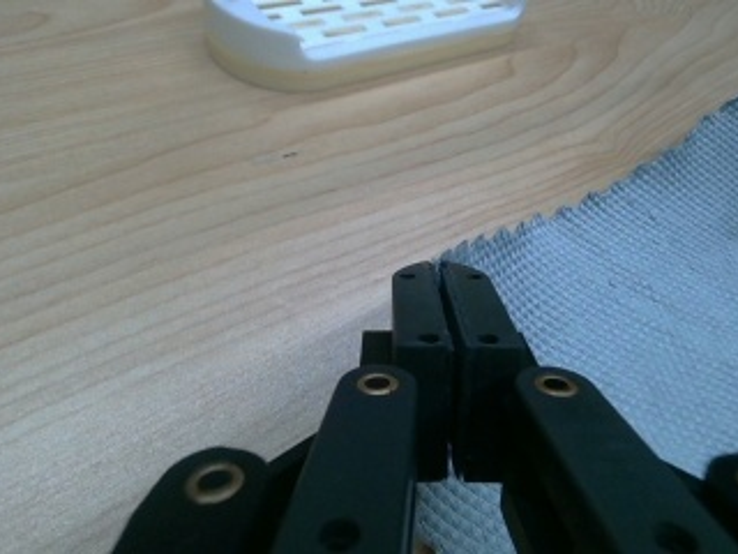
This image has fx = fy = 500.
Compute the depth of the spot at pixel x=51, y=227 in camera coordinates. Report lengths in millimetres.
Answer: Approximately 142 millimetres.
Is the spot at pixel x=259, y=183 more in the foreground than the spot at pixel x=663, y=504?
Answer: No.
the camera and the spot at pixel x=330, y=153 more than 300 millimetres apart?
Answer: No.
